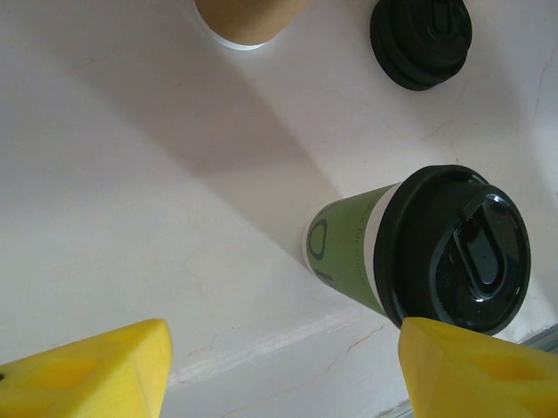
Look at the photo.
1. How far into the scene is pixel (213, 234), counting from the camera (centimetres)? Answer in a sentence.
The range from the camera to pixel (213, 234) is 23.0cm.
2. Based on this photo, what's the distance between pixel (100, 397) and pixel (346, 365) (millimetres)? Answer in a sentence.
The real-world distance between pixel (100, 397) and pixel (346, 365) is approximately 238mm.
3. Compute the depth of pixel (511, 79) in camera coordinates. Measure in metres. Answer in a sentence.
Relative to the camera, pixel (511, 79) sits at a depth of 0.348m.
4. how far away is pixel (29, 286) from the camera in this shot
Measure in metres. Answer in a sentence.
Measured from the camera, pixel (29, 286) is 0.191m away.
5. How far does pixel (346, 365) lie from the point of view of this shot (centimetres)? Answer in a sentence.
Pixel (346, 365) is at a depth of 26.5cm.
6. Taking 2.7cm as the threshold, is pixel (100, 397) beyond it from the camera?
yep
